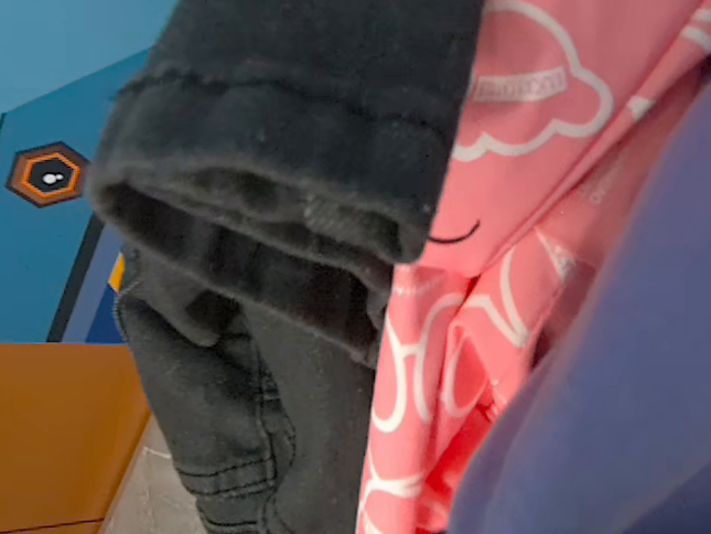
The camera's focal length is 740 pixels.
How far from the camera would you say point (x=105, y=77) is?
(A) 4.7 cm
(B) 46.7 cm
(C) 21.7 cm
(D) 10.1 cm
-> B
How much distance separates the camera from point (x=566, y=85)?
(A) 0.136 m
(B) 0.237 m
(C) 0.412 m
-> A
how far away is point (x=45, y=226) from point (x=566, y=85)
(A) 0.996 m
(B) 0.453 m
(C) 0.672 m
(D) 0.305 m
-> B
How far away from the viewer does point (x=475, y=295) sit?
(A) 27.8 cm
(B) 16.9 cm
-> B
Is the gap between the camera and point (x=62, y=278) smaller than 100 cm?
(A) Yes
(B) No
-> A
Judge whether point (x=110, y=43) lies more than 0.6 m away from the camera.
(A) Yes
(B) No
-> B
